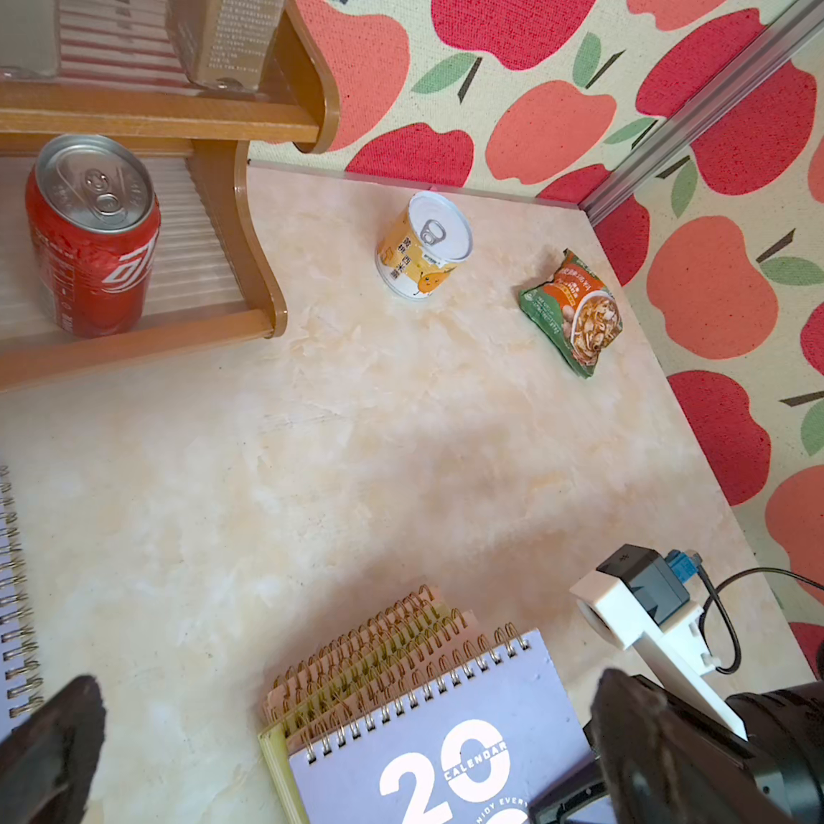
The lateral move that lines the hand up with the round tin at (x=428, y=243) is 80 millimeters to the right.
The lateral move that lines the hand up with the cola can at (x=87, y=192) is 125 millimeters to the left.
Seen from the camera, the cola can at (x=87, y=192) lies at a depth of 239 millimeters.
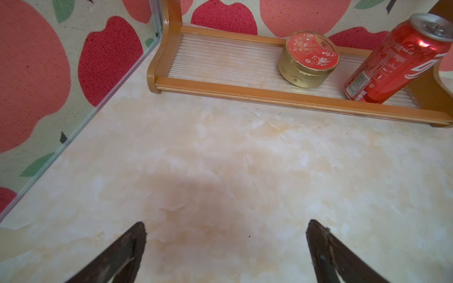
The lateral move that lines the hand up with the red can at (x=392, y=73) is 233 millimeters to the right.
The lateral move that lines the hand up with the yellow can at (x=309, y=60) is 145 millimeters to the right.
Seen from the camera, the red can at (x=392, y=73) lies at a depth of 218 millimeters.
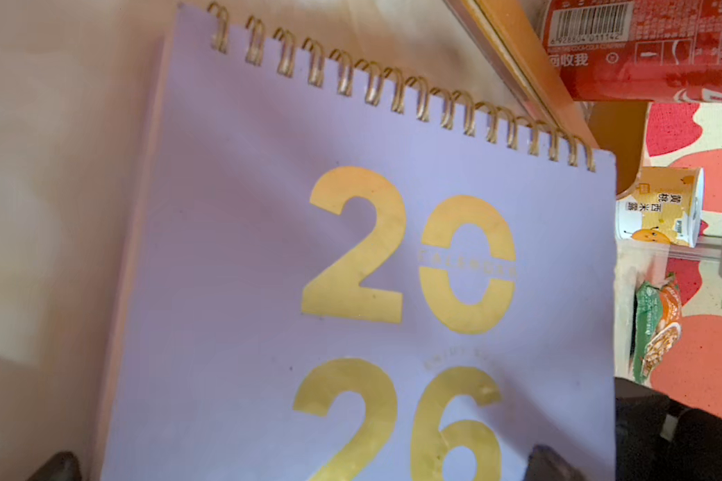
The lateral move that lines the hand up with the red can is 187 millimeters to the right.
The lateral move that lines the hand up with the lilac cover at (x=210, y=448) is 19 millimeters to the left.
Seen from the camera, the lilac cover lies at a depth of 100 millimeters.
